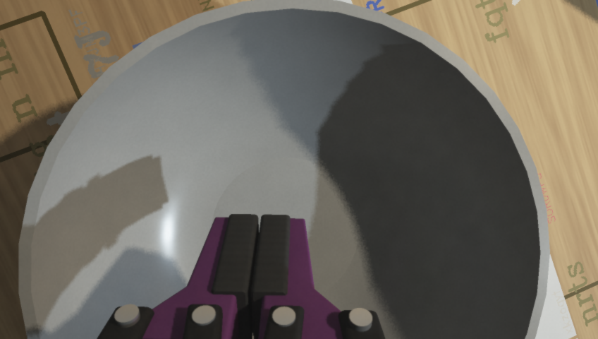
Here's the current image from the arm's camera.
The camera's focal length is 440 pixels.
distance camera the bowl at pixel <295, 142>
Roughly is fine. Its depth is about 17 cm.
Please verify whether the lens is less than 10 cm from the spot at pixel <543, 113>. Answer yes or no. No
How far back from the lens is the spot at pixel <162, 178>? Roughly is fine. The spot at pixel <162, 178> sits about 15 cm away.
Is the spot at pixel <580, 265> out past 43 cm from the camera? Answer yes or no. No
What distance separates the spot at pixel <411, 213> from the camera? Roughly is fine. Depth: 17 cm.
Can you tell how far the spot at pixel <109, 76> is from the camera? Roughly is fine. Depth: 11 cm.
